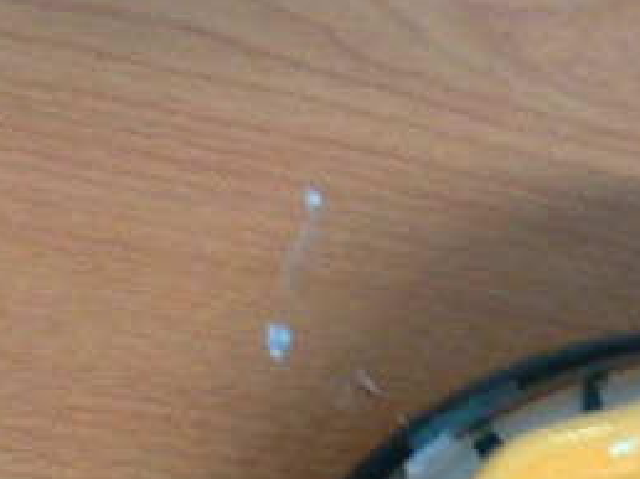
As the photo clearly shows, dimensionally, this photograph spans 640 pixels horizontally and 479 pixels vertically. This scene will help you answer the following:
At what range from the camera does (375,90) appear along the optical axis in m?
0.240

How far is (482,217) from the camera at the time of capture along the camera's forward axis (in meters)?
0.240

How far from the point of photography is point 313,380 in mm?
228

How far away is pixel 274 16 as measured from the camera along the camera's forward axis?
238 millimetres

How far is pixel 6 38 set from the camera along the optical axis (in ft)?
0.739

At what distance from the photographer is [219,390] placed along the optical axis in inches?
8.81

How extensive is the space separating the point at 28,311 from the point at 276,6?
9.4cm

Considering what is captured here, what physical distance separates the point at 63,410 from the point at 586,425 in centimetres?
11.2

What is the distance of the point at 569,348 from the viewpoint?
21.4 centimetres

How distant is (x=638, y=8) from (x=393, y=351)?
0.344ft

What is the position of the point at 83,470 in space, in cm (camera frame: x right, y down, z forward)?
(-5.4, 5.3, 21.5)

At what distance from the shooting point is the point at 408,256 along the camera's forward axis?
23.6 cm

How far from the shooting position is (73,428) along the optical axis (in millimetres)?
216

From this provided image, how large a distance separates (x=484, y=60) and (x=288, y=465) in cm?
10.8

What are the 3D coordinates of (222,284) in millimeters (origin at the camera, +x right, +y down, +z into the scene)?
(-23, 11, 227)

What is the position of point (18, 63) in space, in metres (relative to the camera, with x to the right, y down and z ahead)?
(-0.071, -0.042, 0.225)

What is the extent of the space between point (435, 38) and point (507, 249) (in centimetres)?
5.4

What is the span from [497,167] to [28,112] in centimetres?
11.3
